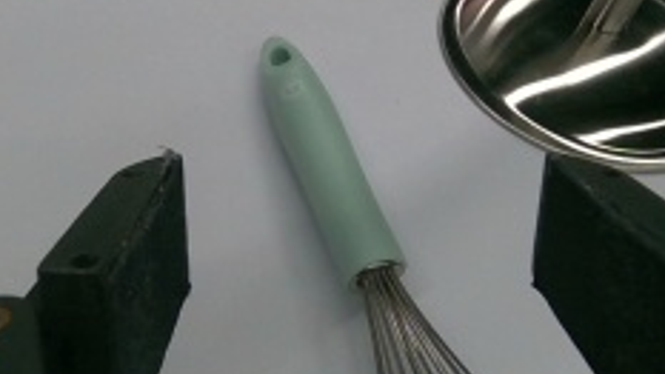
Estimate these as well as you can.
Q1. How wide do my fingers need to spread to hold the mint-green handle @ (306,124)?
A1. ~2.3 centimetres

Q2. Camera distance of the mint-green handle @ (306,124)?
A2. ~23.7 centimetres

